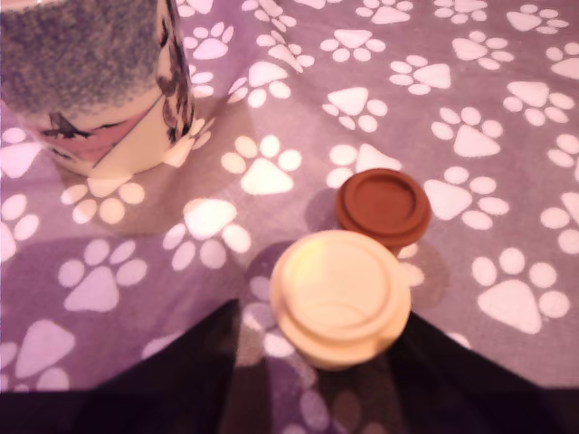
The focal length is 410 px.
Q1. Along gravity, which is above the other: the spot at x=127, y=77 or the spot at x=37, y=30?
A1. spot at x=37, y=30

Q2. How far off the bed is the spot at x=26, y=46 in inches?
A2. 2.6

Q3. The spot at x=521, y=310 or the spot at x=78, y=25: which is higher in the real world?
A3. spot at x=78, y=25

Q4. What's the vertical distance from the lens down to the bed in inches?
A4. 5.4

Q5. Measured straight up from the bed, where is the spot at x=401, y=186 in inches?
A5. 1.2

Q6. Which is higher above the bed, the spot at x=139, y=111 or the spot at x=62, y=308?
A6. spot at x=139, y=111

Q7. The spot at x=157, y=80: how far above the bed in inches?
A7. 1.5

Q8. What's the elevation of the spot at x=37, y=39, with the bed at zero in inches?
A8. 2.7

